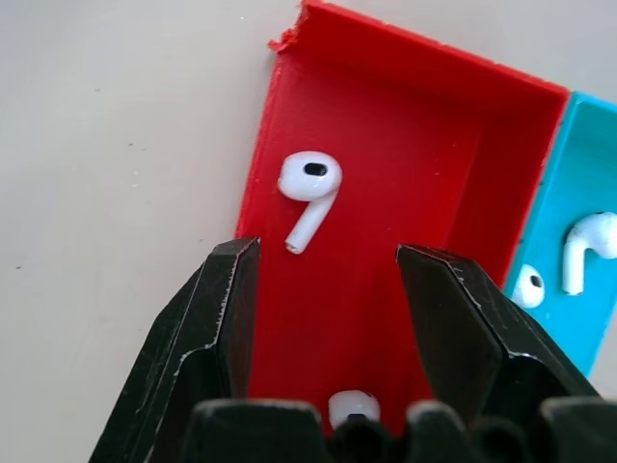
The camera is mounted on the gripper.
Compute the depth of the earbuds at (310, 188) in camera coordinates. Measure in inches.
4.3 inches
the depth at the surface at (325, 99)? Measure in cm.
11.8 centimetres
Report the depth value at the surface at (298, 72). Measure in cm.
11.5 centimetres
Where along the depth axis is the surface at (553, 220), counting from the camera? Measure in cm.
13.4 centimetres
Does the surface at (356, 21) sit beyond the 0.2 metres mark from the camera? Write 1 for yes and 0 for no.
0
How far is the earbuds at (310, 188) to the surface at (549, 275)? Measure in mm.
96 millimetres
